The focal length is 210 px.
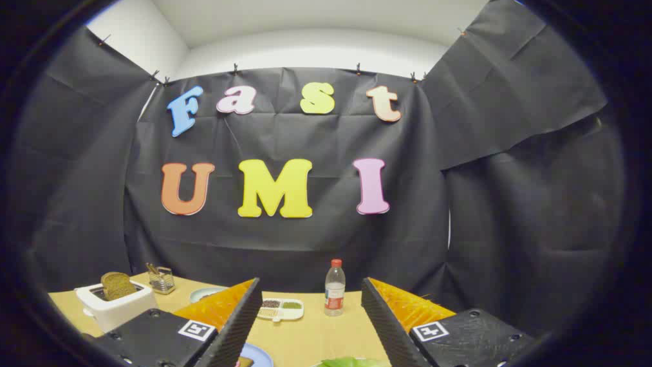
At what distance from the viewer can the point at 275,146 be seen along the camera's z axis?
997 mm

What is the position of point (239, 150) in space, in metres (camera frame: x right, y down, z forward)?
(-0.435, -0.194, 0.970)

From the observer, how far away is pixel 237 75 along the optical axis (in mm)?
1064

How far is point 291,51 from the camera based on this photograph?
3.777 feet

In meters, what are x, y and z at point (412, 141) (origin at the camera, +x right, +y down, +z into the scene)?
(0.472, -0.263, 1.048)

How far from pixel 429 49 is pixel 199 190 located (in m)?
2.089

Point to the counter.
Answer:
[315, 346]

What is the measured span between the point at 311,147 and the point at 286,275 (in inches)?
28.37

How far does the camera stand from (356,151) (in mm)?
1038

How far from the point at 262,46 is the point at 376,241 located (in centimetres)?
167.1

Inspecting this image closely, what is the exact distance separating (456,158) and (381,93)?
0.627 m

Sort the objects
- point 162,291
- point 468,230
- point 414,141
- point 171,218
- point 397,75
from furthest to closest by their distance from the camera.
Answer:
point 397,75, point 414,141, point 171,218, point 468,230, point 162,291

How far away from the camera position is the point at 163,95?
0.958 meters

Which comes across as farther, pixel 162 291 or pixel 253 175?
pixel 253 175

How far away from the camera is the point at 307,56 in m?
1.150

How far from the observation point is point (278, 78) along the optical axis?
1082mm

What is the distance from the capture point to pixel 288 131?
1.024 metres

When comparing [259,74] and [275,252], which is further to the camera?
[259,74]
